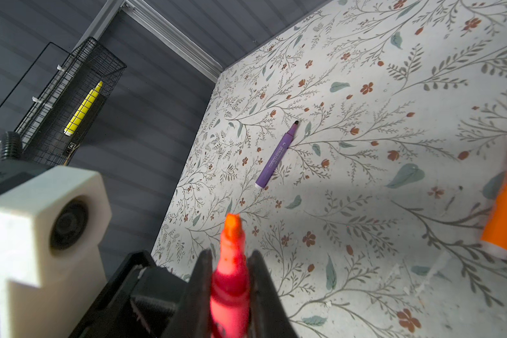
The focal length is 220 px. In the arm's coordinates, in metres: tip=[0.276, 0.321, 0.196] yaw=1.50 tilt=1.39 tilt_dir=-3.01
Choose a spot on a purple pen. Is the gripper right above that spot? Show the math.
Purple pen: at (277, 154)
Spot straight below the gripper: (395, 321)
Gap right in the picture ≈ -0.063 m
Gap up in the picture ≈ 0.212 m
Picture right, in the arm's axes = (cos(yaw), sin(yaw)) = (cos(1.50), sin(1.50)) = (0.071, 0.997)
Picture up, in the arm's axes = (-sin(yaw), cos(yaw)) = (-0.997, 0.071)
Move = gap right × picture right + gap up × picture up = -0.063 × (0.071, 0.997) + 0.212 × (-0.997, 0.071) = (-0.216, -0.048) m
New position = tip + move = (0.276, 0.321) + (-0.216, -0.048) = (0.060, 0.273) m
Distance to move = √((-0.216)² + (-0.048)²) = 0.221 m
Lined up (within 0.02 m)? 0.221 ≥ 0.02, so no
